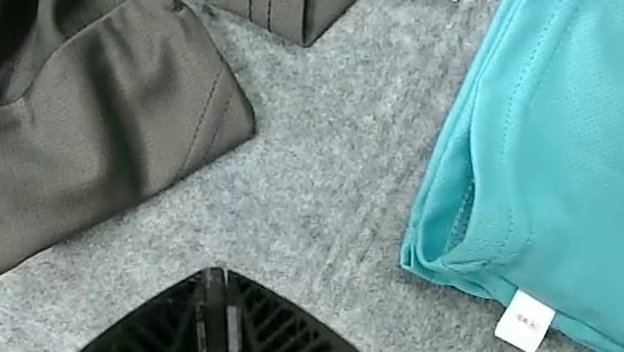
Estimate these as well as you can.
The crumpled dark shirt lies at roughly 17.9 cm from the camera.
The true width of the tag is 1.4 cm.
